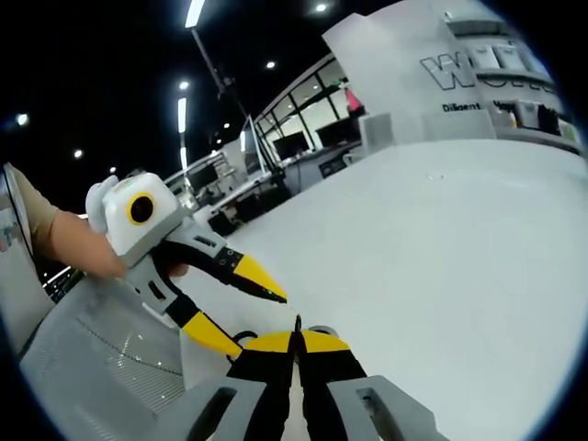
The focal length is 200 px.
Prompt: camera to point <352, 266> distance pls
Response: 23.7 cm

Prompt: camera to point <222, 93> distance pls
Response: 42.7 cm

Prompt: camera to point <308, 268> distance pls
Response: 27.4 cm

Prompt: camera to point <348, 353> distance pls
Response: 7.3 cm

